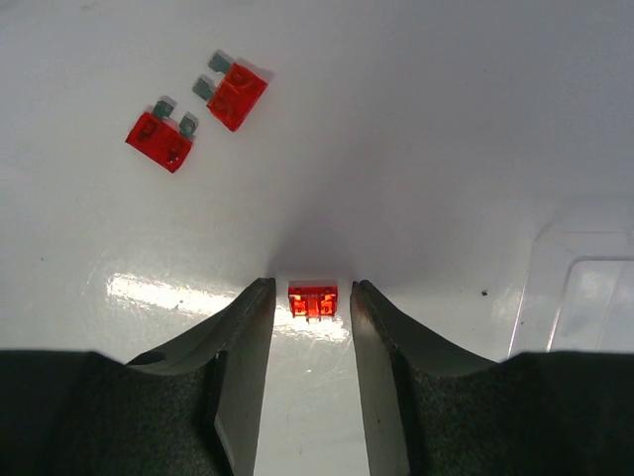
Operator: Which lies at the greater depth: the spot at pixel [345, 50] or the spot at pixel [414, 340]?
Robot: spot at pixel [345, 50]
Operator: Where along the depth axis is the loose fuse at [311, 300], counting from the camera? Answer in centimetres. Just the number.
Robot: 15.0
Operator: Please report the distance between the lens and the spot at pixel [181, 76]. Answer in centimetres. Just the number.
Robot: 12.3
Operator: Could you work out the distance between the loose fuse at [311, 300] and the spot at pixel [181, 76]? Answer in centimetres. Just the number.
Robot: 9.0
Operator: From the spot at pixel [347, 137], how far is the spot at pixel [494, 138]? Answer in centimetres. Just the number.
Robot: 5.0
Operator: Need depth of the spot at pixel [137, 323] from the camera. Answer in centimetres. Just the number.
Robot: 15.6
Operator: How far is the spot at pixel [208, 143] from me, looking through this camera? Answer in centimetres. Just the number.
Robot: 13.1
